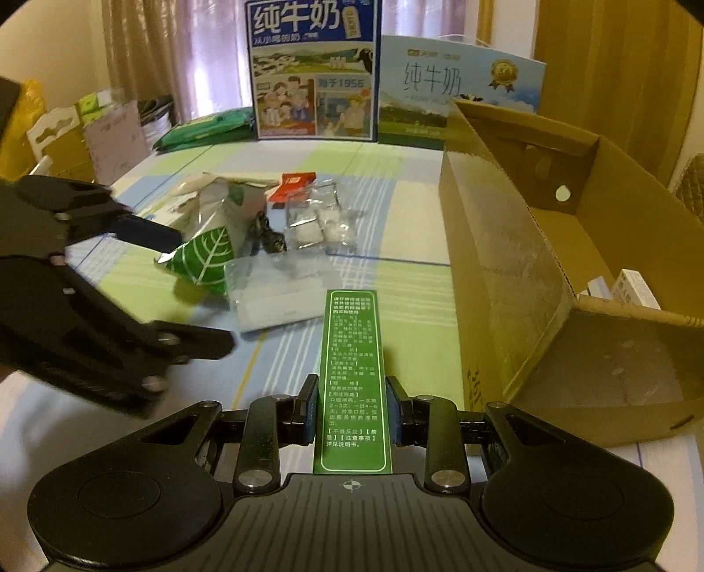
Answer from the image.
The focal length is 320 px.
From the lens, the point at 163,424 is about 7cm away.
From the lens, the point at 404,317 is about 26cm away.
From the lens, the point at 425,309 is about 26cm away.
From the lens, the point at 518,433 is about 7cm away.
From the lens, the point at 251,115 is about 53cm away.
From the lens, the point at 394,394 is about 12cm away.
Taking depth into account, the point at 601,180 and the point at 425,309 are 30cm apart.
